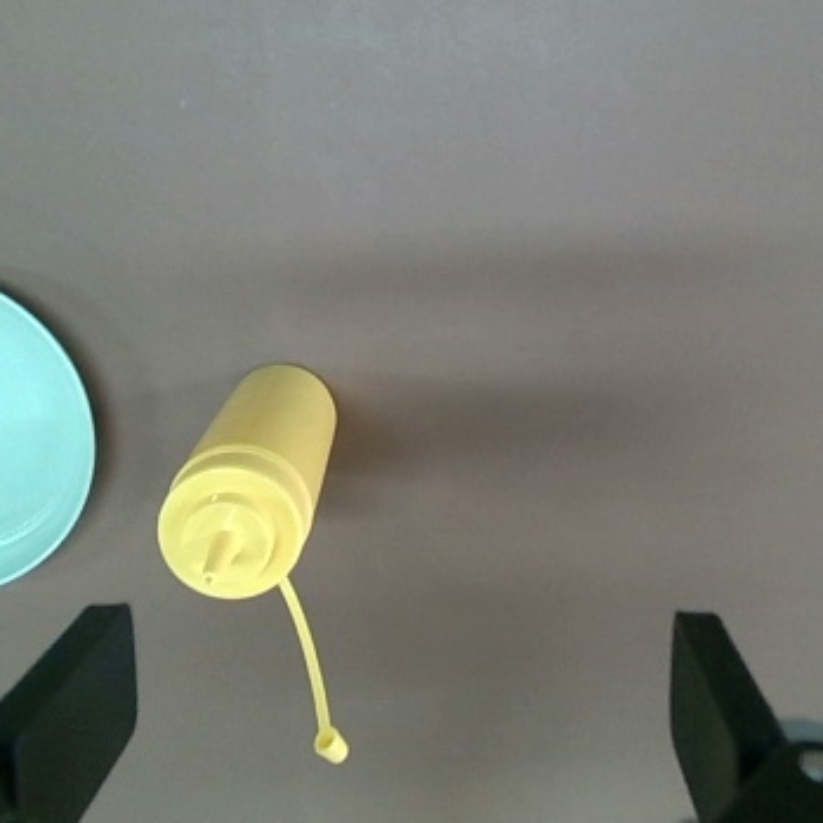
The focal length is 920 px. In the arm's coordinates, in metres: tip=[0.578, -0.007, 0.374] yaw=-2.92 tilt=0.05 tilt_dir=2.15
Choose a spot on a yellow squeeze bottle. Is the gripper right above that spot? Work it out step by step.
Yellow squeeze bottle: at (239, 508)
Going straight down, the gripper lands at: (436, 297)
Offset right in the picture ≈ -0.083 m
Offset up in the picture ≈ -0.062 m
Picture right, in the arm's axes = (cos(yaw), sin(yaw)) = (cos(-2.92), sin(-2.92)) = (-0.976, -0.220)
Picture up, in the arm's axes = (-sin(yaw), cos(yaw)) = (0.220, -0.976)
Move = offset right * picture right + offset up * picture up = -0.083 * (-0.976, -0.220) + (-0.062) * (0.220, -0.976) = (0.067, 0.079) m
New position = tip + move = (0.578, -0.007) + (0.067, 0.079) = (0.645, 0.072) m
Distance to move = sqrt(0.067^2 + 0.079^2) = 0.104 m
Lined up (within 0.02 m)? 0.104 >= 0.02, so no
